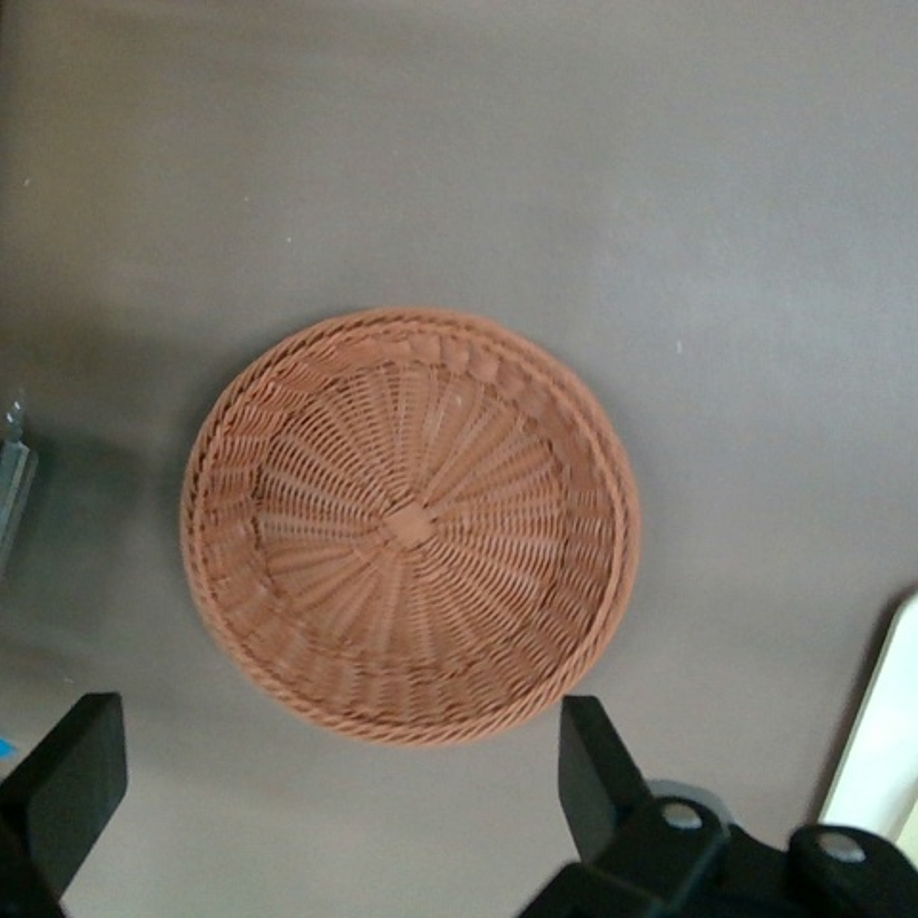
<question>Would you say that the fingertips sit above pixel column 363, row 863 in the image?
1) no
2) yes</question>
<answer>2</answer>
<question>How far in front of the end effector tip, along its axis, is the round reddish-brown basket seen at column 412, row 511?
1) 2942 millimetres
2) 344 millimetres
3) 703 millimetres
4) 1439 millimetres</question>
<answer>2</answer>
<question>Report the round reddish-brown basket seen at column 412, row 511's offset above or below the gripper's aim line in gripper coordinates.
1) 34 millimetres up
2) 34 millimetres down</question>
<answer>2</answer>
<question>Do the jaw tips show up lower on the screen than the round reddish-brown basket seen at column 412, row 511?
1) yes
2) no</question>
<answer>1</answer>
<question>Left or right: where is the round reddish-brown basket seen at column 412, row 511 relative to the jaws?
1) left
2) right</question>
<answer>2</answer>
